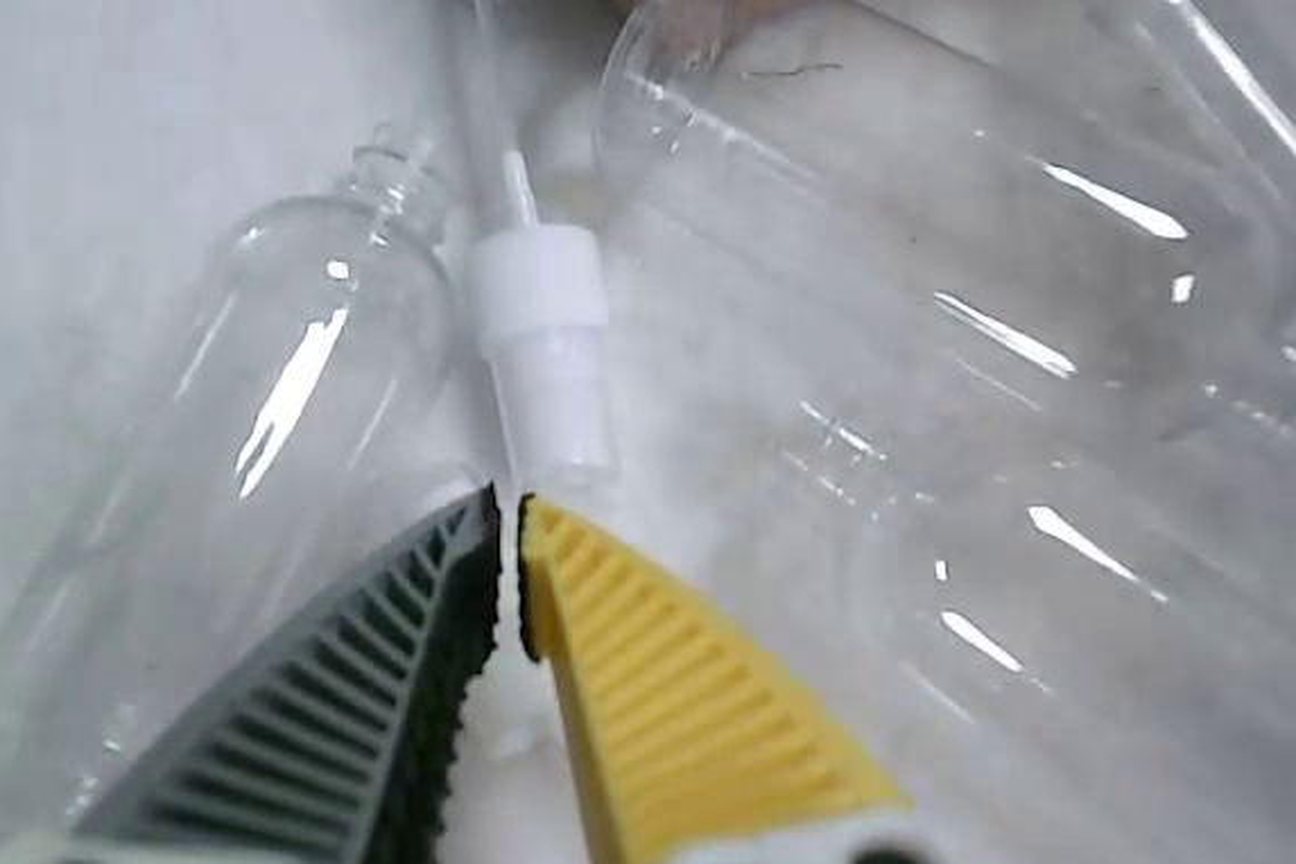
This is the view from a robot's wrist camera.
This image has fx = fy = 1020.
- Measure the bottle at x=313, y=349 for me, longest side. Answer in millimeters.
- Approximately 143 millimeters.
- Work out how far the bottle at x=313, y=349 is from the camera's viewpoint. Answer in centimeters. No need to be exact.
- Approximately 21 centimeters.
